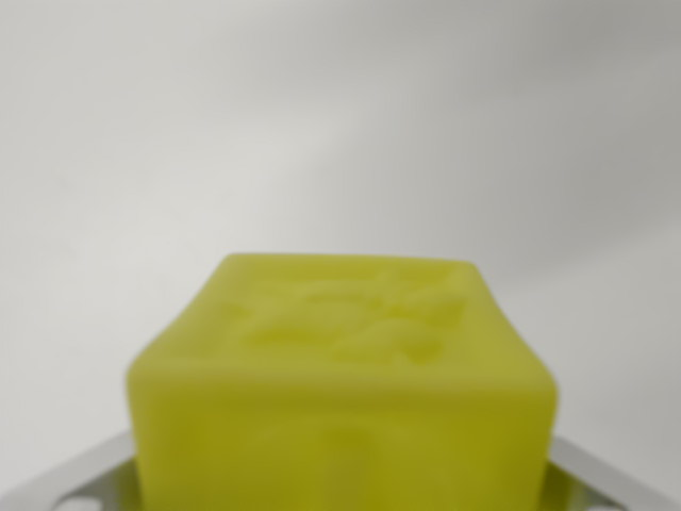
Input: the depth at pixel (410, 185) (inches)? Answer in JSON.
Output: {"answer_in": 14.3}
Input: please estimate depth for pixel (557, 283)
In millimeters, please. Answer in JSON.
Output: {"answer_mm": 380}
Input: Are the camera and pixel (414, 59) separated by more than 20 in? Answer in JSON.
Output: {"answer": false}
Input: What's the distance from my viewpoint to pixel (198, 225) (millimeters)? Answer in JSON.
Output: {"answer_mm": 371}
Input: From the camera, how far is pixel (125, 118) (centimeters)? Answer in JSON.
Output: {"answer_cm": 35.1}
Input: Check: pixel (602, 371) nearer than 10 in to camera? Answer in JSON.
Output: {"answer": false}
